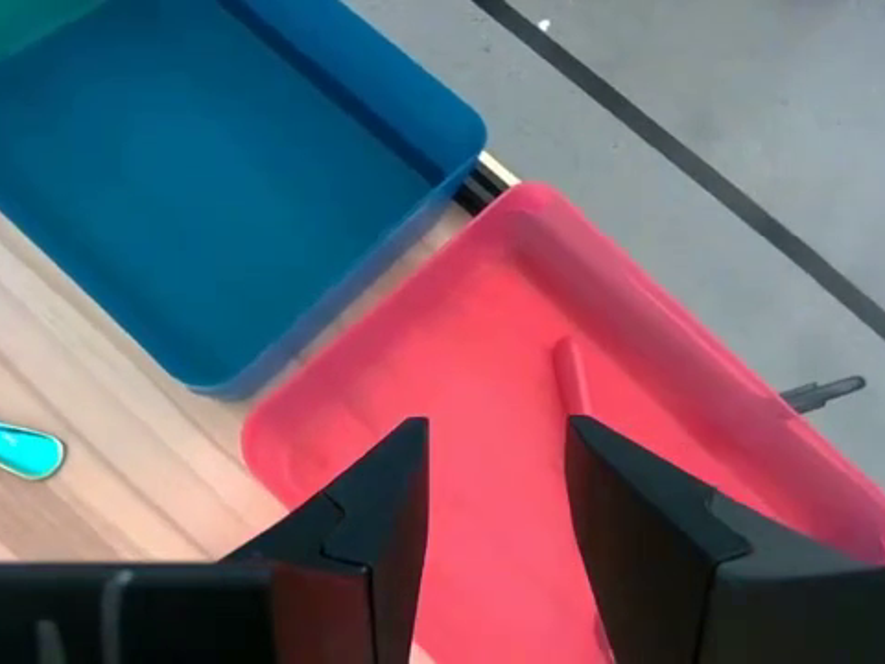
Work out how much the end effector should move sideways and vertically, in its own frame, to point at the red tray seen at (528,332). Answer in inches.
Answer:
Aligning the claw with the red tray seen at (528,332) in the gripper frame takes 1.3 inches to the right and 2.3 inches down.
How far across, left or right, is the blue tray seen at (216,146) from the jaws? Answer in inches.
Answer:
It's 5.5 inches to the left.
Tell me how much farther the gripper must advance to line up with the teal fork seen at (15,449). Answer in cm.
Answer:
13.1 centimetres from the fingertips.
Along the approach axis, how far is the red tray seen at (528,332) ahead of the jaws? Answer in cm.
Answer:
Close to 21.0 centimetres.
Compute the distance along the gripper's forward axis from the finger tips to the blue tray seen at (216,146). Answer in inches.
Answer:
9.9 inches ahead.
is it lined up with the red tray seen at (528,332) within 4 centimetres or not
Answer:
Nope
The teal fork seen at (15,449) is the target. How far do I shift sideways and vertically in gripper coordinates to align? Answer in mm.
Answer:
Go 202 millimetres to the left and 83 millimetres down.
